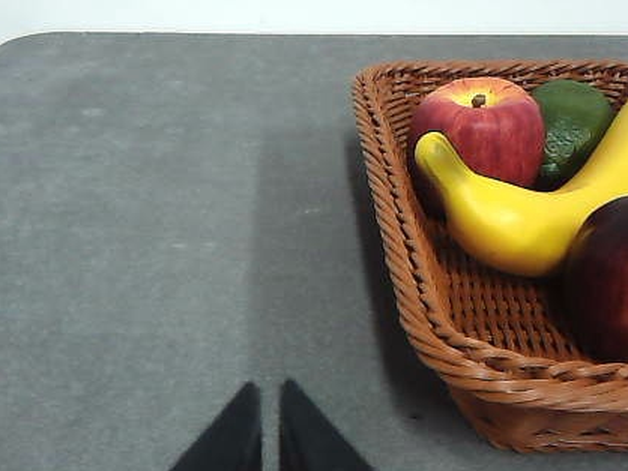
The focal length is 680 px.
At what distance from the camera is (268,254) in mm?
366

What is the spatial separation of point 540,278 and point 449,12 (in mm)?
430

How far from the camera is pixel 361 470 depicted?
9.0 cm

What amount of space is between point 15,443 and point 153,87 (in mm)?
378

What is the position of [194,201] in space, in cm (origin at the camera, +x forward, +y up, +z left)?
(41.0, 2.1, 7.3)

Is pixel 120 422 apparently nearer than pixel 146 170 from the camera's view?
Yes

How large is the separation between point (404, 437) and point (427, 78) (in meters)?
0.252

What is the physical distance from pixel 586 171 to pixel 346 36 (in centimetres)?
40.8

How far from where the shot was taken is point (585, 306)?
0.296m

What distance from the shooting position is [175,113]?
52.3 cm

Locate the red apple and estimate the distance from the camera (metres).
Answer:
(478, 129), 0.339 metres

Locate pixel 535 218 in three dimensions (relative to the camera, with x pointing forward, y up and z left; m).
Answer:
(0.309, 0.008, -0.097)

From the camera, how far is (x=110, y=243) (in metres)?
0.369

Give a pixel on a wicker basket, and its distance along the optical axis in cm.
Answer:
[455, 344], 22.0 cm

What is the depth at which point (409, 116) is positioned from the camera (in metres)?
0.434

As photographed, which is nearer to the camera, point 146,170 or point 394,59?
point 146,170

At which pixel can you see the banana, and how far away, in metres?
(561, 198), 0.321 metres

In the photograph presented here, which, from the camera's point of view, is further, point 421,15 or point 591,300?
point 421,15

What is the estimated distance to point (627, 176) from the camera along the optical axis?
1.088 ft

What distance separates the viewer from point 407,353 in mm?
305
